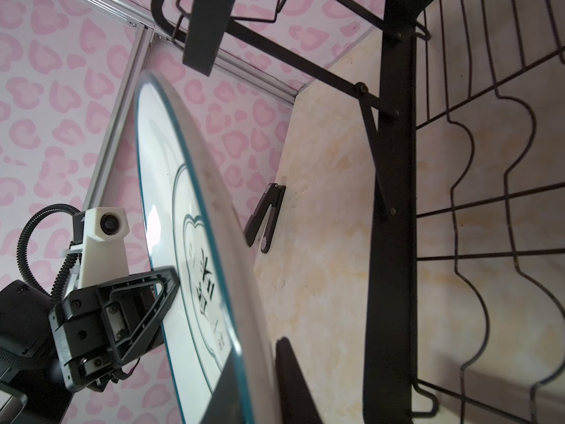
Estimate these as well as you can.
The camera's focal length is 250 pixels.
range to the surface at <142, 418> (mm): 593
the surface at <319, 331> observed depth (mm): 358
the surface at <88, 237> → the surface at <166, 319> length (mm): 110
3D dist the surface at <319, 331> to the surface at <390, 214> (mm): 208
